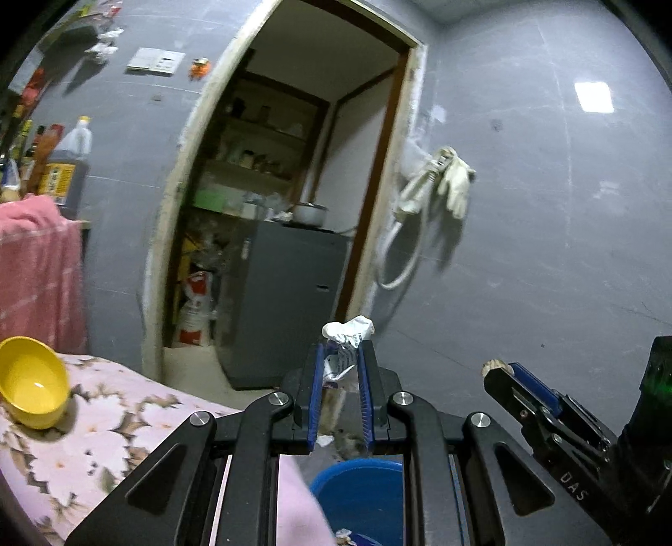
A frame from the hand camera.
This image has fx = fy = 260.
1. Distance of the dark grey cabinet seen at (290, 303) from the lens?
1207 millimeters
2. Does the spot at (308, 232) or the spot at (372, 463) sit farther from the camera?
the spot at (308, 232)
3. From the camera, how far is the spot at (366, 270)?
948 millimeters
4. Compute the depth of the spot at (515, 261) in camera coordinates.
595 millimeters
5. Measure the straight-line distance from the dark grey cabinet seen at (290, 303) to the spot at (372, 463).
875 millimeters
